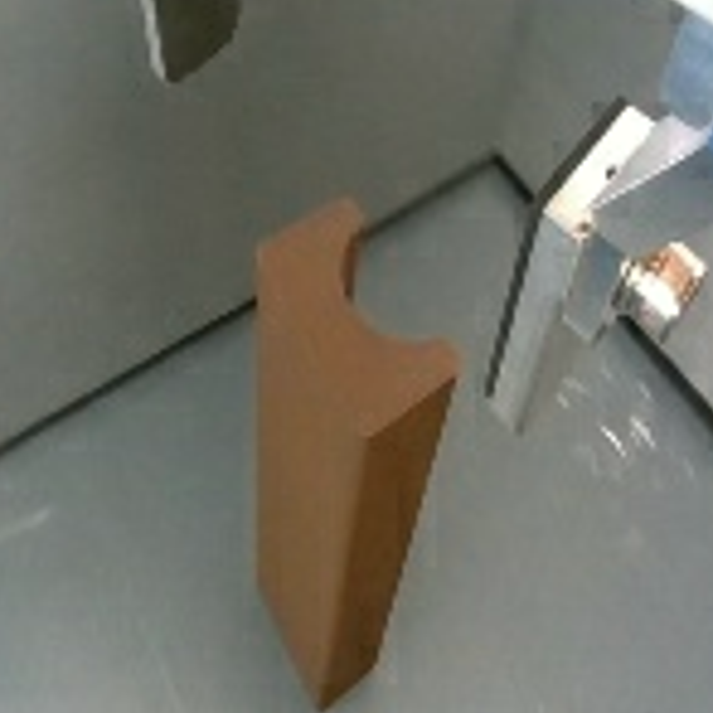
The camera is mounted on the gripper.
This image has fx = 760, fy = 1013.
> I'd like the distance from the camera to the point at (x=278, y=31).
34.7 cm
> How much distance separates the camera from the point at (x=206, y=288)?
34.5 cm
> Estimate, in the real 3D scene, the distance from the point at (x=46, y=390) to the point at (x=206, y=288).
7.8 cm
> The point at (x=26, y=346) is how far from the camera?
30.9 cm
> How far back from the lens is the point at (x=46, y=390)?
31.5 cm
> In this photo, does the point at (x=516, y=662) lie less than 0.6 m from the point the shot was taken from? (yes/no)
yes
